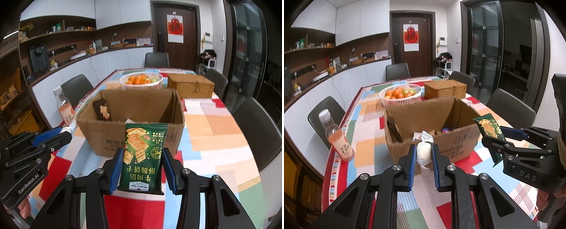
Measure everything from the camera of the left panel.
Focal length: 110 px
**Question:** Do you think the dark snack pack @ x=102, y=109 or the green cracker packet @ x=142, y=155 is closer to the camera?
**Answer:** The green cracker packet.

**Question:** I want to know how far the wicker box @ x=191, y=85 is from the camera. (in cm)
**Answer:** Roughly 50.3 centimeters.

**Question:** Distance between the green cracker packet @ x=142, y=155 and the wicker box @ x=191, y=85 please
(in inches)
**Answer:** Roughly 20.3 inches.

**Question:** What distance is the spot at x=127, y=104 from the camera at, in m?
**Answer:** Roughly 0.346 meters.

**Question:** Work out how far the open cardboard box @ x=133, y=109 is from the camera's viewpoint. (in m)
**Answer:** Roughly 0.355 meters.

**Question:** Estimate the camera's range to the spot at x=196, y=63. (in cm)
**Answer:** Roughly 191.6 centimeters.

